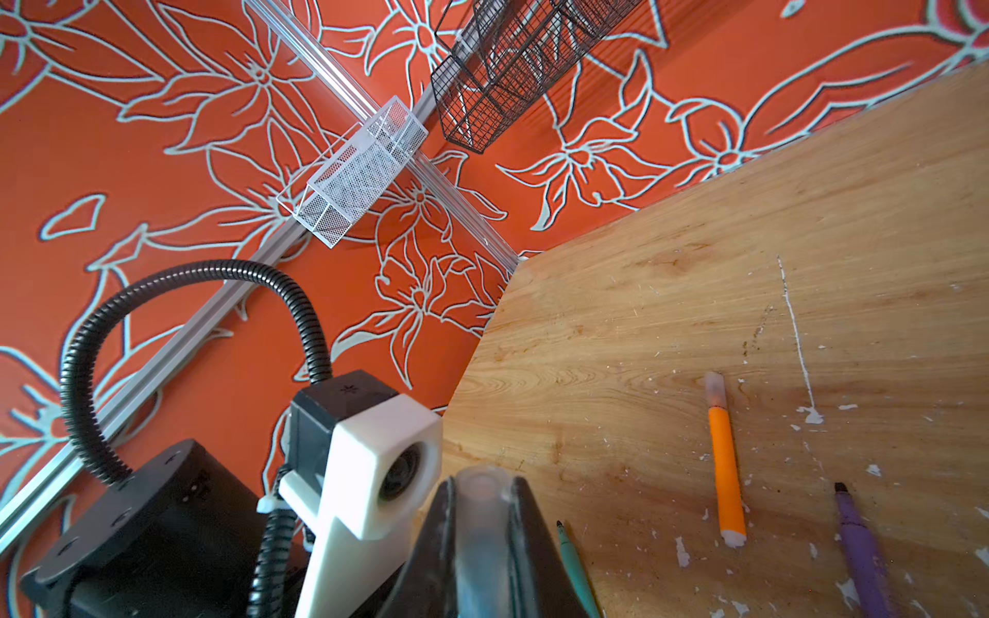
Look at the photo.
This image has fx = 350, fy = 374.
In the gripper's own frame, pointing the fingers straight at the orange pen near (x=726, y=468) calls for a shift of 19.5 cm right and 14.7 cm down.
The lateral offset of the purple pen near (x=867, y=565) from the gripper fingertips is 21.7 cm right.
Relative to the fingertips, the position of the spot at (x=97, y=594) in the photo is lower.
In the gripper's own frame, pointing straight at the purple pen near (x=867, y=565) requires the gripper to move down.
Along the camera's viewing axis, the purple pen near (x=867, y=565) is 19.4 cm out.
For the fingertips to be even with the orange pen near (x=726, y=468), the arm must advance 12.3 cm.
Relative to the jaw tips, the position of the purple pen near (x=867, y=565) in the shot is lower.
